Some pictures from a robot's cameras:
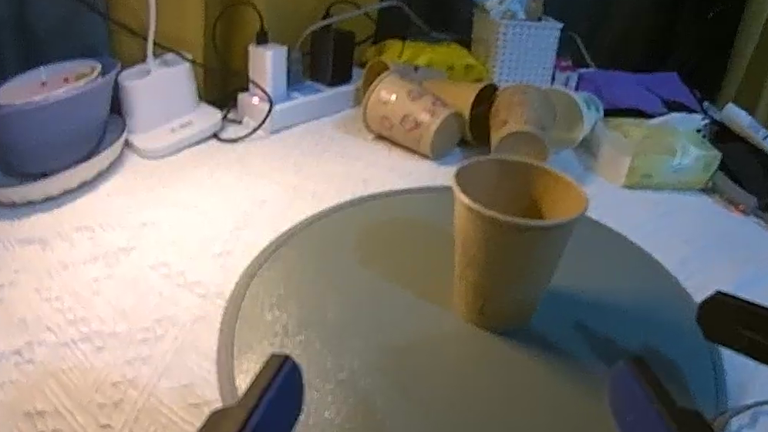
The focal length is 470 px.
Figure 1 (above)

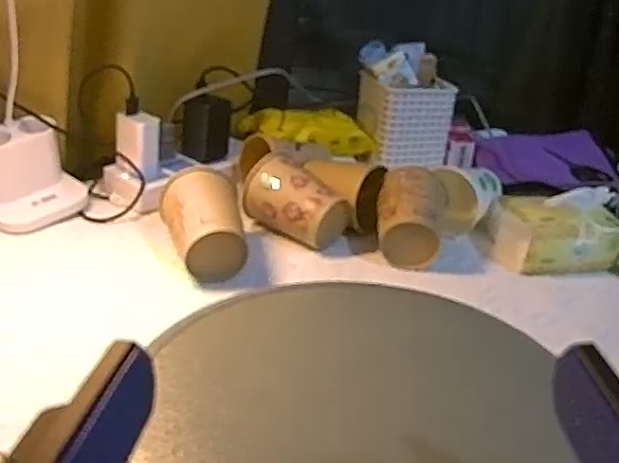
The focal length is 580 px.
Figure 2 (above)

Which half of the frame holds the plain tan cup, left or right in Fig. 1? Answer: right
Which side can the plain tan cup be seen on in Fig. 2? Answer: left
